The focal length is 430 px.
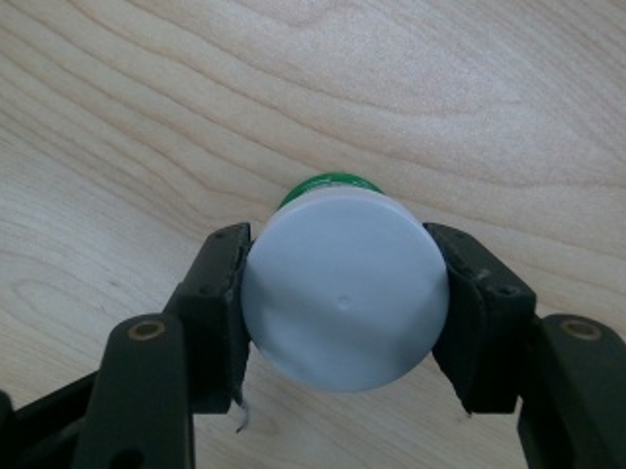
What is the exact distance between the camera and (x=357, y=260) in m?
0.082

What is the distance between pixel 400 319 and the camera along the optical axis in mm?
84

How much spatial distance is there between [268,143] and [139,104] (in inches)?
1.58

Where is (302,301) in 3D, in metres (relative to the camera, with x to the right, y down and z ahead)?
(-0.002, 0.013, 0.083)

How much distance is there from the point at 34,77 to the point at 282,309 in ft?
0.351

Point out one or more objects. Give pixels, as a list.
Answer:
- small green container [331,182]

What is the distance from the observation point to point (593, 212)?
0.423 ft

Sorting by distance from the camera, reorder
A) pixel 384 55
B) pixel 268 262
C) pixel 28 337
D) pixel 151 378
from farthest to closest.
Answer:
pixel 28 337 > pixel 384 55 > pixel 268 262 > pixel 151 378

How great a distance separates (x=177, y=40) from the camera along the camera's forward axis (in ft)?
0.396

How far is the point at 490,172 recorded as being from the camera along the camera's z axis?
0.127 meters

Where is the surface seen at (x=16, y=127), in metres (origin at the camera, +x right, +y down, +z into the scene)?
(-0.091, -0.033, 0.128)

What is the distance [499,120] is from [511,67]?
0.048ft

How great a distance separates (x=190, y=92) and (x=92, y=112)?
1.21 inches

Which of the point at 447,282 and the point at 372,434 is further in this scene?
the point at 372,434

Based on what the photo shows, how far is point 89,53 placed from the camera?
4.81 inches

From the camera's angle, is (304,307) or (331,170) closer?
(304,307)

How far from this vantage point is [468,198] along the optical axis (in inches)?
5.07

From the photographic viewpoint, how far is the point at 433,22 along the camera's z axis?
0.118 m
